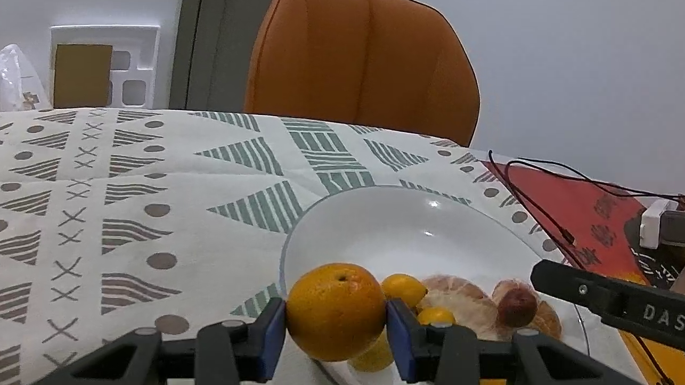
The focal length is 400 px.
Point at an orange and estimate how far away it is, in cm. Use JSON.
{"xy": [335, 318], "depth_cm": 13.5}
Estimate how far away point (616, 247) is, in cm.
44.7
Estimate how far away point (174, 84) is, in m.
1.463
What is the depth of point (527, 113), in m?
1.002
